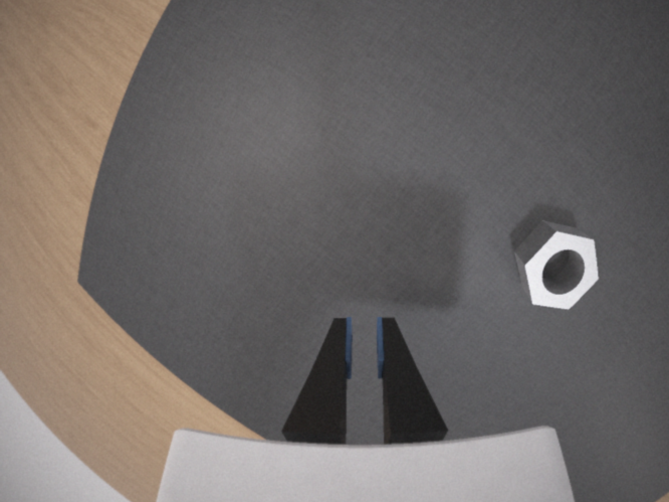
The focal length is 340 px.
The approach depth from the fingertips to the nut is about 0.02 metres.
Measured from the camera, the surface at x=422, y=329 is 0.19 metres away.
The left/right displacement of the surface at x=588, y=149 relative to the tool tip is 0.12 metres to the right.
